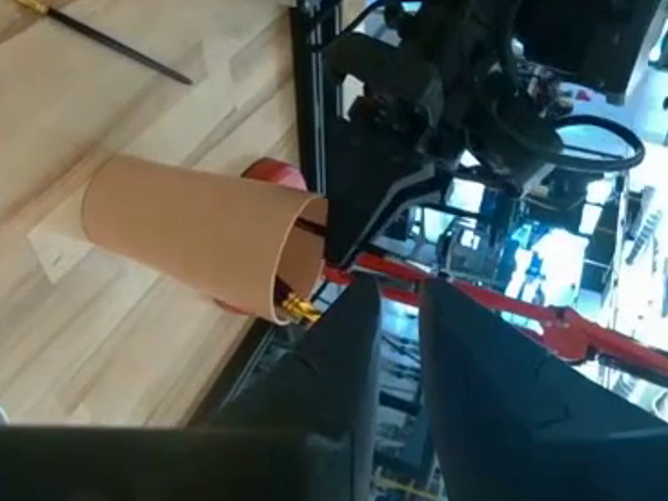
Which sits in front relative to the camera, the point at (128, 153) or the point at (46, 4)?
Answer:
the point at (46, 4)
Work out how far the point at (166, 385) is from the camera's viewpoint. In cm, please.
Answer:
about 49.8 centimeters
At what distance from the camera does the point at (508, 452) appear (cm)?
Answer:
about 6.5 centimeters
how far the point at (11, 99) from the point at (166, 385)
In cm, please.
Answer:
about 28.6 centimeters
